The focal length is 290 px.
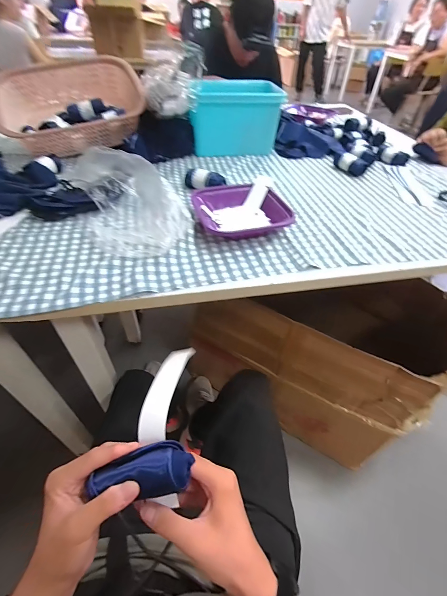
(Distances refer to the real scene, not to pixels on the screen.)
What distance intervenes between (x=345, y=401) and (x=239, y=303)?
0.391 m

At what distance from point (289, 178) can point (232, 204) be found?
0.232m

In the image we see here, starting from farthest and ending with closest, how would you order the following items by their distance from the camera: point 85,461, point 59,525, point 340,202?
point 340,202, point 85,461, point 59,525

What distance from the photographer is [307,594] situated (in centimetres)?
87.2

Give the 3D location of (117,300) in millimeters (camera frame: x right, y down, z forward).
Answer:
(-161, 4, 444)

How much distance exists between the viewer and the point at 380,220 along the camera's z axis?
2.125 ft

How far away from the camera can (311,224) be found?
61.9cm

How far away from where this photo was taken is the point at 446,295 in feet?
2.842

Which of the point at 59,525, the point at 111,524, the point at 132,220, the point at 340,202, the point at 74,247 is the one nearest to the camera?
the point at 59,525

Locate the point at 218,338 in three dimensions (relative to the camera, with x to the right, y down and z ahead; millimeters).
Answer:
(-16, 127, 923)

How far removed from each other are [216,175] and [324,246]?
0.307 meters

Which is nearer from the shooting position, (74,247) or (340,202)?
(74,247)

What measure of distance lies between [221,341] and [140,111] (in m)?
0.694

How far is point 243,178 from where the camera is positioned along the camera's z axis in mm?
768

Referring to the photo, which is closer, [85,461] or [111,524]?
[85,461]

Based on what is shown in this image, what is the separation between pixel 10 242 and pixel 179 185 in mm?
385

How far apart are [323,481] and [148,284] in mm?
949

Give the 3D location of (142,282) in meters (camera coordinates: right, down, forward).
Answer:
(-0.128, -0.025, 0.459)

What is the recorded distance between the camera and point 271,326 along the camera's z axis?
31.12 inches

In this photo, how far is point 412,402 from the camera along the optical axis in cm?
69.8

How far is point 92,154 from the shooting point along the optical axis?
68.0 cm

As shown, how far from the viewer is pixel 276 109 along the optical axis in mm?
830

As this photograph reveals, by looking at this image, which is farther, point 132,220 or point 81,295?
point 132,220
